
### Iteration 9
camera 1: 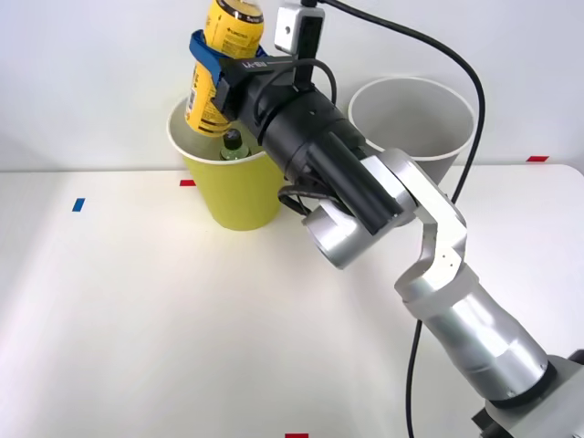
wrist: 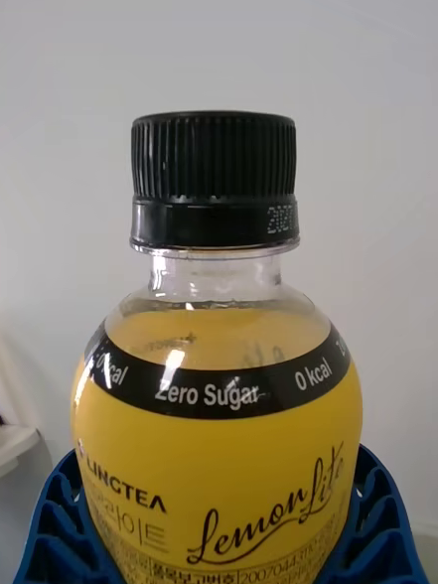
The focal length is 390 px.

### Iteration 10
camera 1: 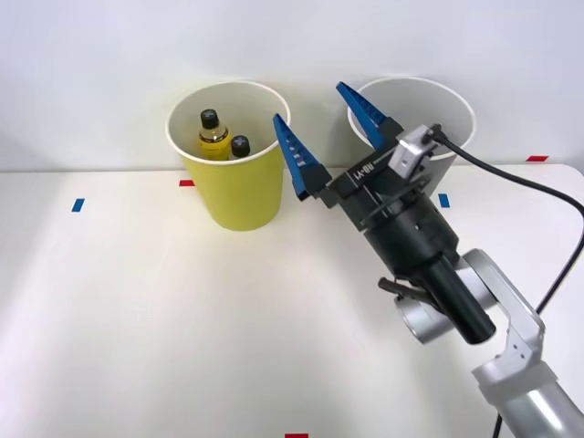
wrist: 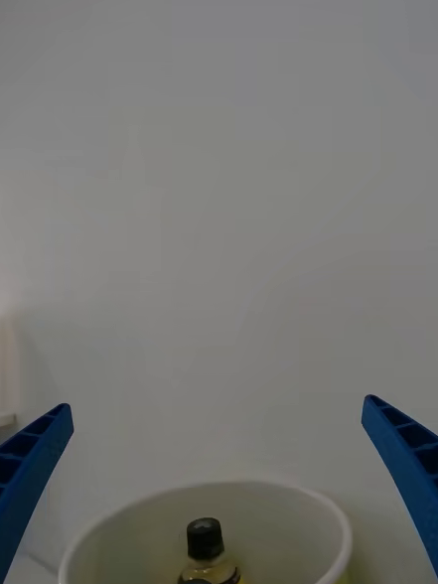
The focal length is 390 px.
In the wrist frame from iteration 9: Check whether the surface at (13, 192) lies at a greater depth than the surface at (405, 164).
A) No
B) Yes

B

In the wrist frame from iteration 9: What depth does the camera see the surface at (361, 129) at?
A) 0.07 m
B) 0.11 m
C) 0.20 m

C

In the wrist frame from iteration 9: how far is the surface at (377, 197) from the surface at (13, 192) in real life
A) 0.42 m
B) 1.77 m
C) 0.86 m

A

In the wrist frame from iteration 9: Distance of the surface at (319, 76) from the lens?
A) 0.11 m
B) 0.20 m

B

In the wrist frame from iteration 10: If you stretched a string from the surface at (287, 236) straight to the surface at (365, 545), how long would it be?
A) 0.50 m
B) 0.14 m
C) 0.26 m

C

